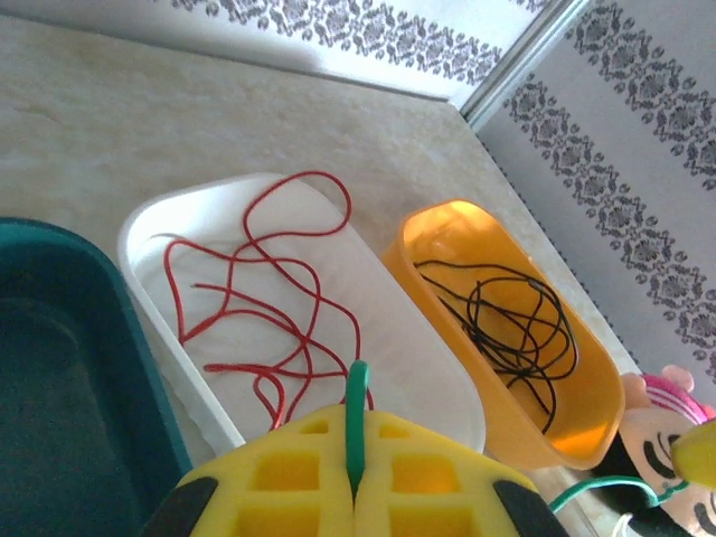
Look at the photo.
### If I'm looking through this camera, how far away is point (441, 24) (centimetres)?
Around 60.0 centimetres.

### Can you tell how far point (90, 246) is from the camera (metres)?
About 0.225 metres from the camera.

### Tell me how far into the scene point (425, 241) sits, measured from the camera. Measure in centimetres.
Estimated at 46.3 centimetres.

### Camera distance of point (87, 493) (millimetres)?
Estimated at 217 millimetres.

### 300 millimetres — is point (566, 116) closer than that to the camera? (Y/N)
N

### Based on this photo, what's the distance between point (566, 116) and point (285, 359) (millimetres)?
Approximately 607 millimetres.

